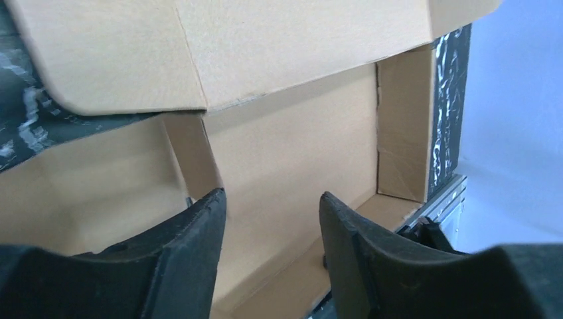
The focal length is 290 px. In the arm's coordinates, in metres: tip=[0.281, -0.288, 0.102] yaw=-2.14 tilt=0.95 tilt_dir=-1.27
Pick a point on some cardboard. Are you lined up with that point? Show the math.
Cardboard: pixel (131, 56)
Spot straight below the gripper: (199, 170)
Gap right in the image ~ -0.058 m
Gap up in the image ~ 0.065 m
Image right, in the arm's axes = (cos(yaw), sin(yaw)) = (cos(-2.14), sin(-2.14)) = (-0.539, -0.842)
Image up, in the arm's axes = (-sin(yaw), cos(yaw)) = (0.842, -0.539)
Move = gap right * image right + gap up * image up = -0.058 * (-0.539, -0.842) + 0.065 * (0.842, -0.539) = (0.086, 0.014) m
New position = tip + move = (0.281, -0.288) + (0.086, 0.014) = (0.367, -0.274) m
Length of the move = sqrt(0.086**2 + 0.014**2) = 0.087 m
Lined up (within 0.02 m)? 0.087 >= 0.02, so no
